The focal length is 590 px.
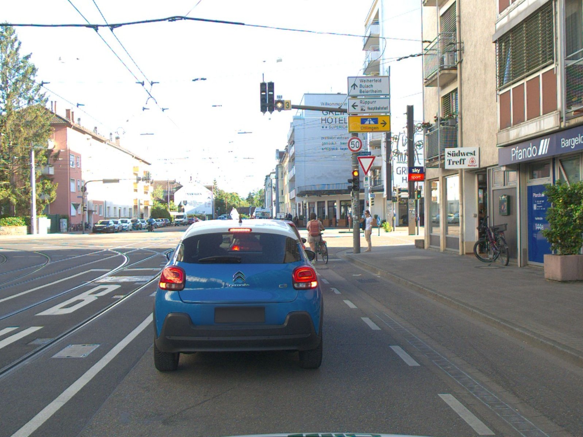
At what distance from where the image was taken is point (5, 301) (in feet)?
36.2

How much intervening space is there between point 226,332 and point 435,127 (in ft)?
57.2

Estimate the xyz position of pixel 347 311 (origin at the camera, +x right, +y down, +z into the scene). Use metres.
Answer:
(0.92, 1.46, 9.64)

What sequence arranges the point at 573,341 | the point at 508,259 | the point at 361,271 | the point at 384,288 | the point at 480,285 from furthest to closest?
1. the point at 361,271
2. the point at 508,259
3. the point at 384,288
4. the point at 480,285
5. the point at 573,341

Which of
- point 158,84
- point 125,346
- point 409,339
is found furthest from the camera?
point 158,84

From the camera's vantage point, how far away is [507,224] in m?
15.4

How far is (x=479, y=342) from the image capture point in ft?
23.3

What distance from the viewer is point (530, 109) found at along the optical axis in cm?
1306

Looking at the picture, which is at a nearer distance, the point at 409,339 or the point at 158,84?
the point at 409,339

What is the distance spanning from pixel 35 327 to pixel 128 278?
21.4ft

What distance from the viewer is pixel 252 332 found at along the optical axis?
5.52 m

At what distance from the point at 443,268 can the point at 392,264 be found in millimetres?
2215

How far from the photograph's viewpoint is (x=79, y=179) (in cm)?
7319

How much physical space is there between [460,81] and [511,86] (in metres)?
5.06

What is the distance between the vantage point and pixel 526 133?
520 inches

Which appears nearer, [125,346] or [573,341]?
[573,341]

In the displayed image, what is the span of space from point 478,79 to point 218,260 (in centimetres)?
1421

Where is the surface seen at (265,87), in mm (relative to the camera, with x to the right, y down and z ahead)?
(-1033, -4889, 22988)

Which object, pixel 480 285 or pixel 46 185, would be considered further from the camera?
pixel 46 185

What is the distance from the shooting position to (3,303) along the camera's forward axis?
35.2 feet

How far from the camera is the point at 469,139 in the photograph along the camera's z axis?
18.4 m

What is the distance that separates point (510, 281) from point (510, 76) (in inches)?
204

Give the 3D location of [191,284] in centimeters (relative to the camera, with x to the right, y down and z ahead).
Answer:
(-94, 60, 560)
